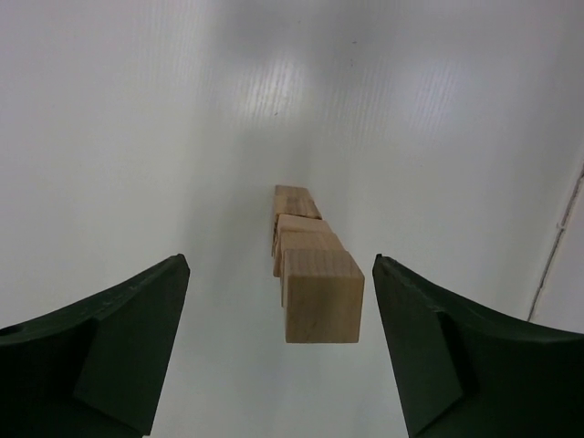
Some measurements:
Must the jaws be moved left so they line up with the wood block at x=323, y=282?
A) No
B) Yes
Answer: A)
